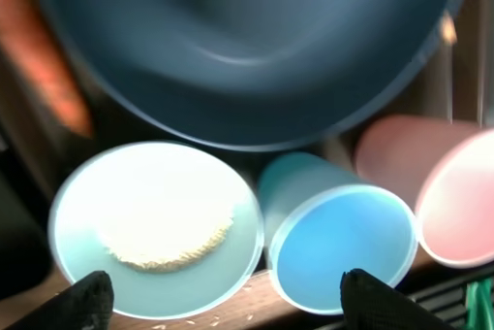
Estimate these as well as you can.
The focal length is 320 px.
Width of the light-blue cup near (340, 224) please.
A: 83 millimeters
B: 52 millimeters
C: 132 millimeters
D: 33 millimeters
-> A: 83 millimeters
